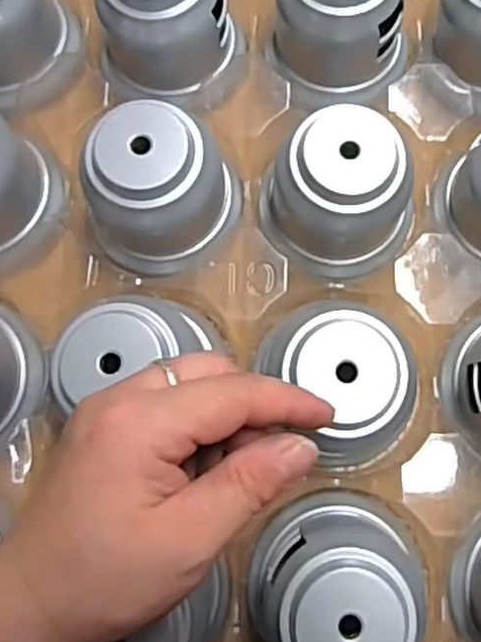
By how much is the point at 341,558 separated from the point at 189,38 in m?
0.290

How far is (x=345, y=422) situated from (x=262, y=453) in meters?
0.087

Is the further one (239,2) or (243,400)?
(239,2)

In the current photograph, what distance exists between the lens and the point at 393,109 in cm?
39.1

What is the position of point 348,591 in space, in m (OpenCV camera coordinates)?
(0.047, 0.115, 0.309)

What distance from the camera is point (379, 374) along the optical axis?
32.0 cm

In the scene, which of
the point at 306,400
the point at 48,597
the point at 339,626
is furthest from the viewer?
the point at 339,626

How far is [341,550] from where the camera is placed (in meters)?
0.323

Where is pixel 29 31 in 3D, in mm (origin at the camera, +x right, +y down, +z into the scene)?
(-126, -174, 420)

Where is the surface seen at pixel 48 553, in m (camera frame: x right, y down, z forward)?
(-0.057, 0.069, 0.225)

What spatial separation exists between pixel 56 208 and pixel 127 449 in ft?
0.792

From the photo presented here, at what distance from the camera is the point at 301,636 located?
307mm

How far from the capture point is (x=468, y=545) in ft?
1.238

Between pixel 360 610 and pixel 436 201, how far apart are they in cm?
22.8

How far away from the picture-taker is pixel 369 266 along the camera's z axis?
0.409 metres

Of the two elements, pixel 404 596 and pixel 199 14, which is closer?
pixel 404 596

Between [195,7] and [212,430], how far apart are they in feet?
0.857

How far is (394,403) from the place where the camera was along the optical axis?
323 millimetres

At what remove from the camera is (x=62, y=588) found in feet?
0.723

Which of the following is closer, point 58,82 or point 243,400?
point 243,400

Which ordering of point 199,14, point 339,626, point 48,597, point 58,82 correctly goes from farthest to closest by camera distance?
1. point 58,82
2. point 199,14
3. point 339,626
4. point 48,597

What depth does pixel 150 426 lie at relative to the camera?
22.6cm

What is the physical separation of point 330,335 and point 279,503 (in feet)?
0.362
